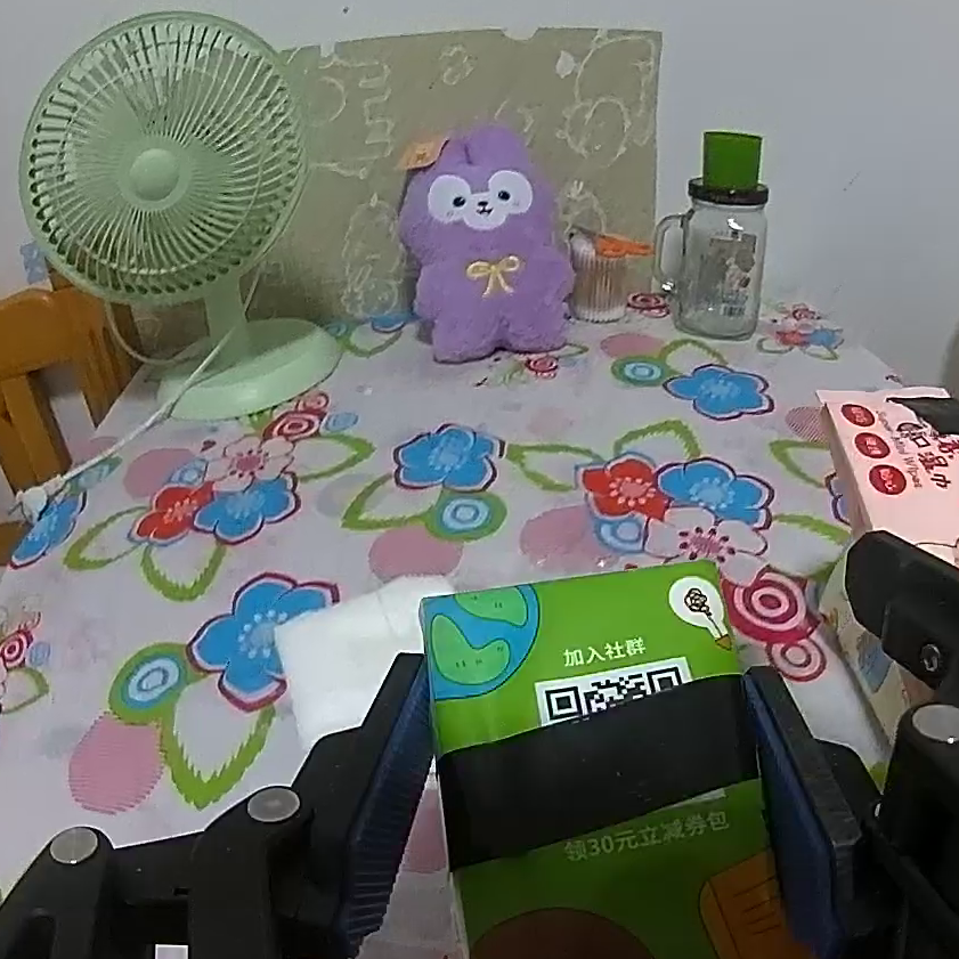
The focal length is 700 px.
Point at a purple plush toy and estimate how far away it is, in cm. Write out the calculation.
Location: (474, 222)
Opposite edges: (416, 257), (555, 230)
Apparent size = sqrt((555 - 416)**2 + (257 - 230)**2) = 142 px
True size ~ 12.5 cm
Depth = focal length * true size / apparent size = 700 * 12.5 / 142 = 61.6 cm
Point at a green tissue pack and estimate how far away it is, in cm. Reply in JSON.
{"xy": [602, 794], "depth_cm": 9.6}
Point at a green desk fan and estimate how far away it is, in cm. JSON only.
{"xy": [164, 161], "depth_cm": 36.3}
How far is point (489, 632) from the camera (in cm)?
11.1
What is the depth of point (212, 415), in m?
0.521
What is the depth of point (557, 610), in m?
0.113
